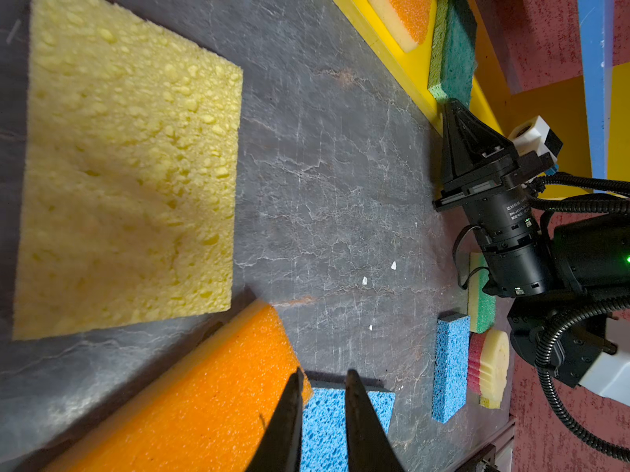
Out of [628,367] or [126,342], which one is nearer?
[126,342]

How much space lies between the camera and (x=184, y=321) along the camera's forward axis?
0.467 feet

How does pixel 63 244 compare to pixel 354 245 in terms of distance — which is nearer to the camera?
pixel 63 244

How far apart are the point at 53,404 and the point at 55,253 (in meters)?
0.06

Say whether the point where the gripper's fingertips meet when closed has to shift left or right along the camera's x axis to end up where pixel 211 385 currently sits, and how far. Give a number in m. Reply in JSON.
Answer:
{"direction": "left", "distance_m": 0.053}

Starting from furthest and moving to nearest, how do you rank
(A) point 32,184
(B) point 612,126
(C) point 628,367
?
(B) point 612,126
(C) point 628,367
(A) point 32,184

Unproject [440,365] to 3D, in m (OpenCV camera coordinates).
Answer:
(0.162, 0.155, 0.337)

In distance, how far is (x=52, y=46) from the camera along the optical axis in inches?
3.78

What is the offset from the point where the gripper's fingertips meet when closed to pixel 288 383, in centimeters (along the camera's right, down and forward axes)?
(-1.1, -0.6, -0.8)

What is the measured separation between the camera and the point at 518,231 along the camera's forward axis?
25.5 cm

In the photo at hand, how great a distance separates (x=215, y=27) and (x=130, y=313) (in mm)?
142

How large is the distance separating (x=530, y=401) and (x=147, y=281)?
885 millimetres

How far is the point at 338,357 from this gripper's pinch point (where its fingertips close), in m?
0.14

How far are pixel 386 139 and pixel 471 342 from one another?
1.137 ft

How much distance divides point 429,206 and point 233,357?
0.893 ft

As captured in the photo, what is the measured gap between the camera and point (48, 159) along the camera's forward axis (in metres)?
0.10

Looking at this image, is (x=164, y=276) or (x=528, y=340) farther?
(x=528, y=340)

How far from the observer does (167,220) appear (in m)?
0.12

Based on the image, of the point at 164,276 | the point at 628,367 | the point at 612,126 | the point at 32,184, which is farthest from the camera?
the point at 612,126

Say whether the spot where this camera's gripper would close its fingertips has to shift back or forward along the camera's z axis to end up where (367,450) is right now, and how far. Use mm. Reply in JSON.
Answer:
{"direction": "back", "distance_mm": 33}

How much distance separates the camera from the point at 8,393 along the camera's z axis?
0.10m

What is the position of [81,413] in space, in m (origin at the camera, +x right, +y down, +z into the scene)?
(-0.099, 0.071, 0.117)

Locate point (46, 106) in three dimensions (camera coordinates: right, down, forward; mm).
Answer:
(-93, -42, 96)

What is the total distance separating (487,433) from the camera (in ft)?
1.67

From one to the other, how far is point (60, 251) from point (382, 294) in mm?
229

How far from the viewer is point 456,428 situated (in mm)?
402

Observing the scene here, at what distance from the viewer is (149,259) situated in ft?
0.38
